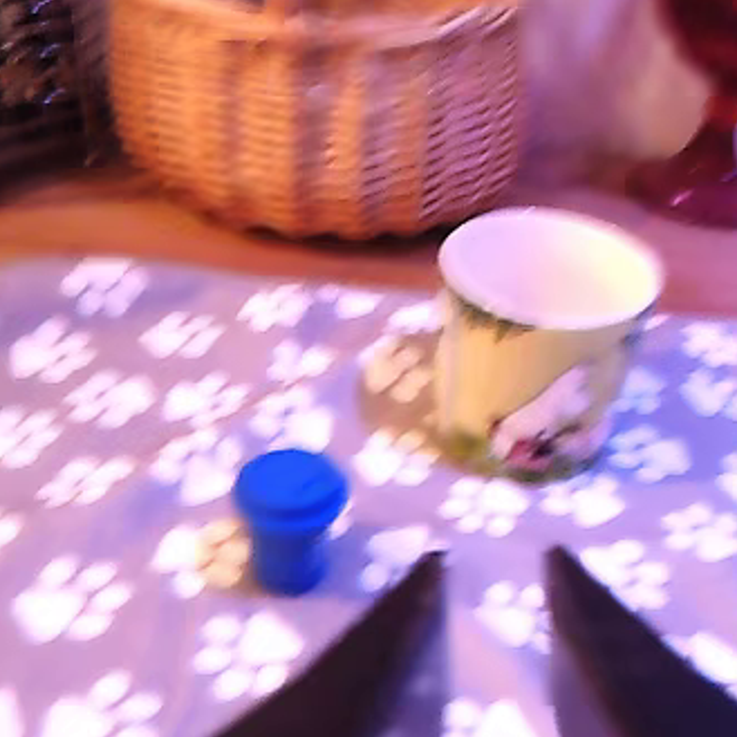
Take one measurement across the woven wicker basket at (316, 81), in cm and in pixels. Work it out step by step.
Physical span: about 20.3 cm
Edge pixels: (108, 25), (520, 25)
Apparent span = 520 - 108 = 412 px
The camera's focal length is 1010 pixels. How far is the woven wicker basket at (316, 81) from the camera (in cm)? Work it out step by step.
Depth = focal length * physical span / apparent span = 1010 * 20.3 / 412 = 49.8 cm
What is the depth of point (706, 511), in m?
0.387
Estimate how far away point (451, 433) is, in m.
0.393
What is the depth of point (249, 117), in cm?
47.5
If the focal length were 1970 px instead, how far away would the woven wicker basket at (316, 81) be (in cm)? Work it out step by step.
Depth = focal length * physical span / apparent span = 1970 * 20.3 / 412 = 97.1 cm
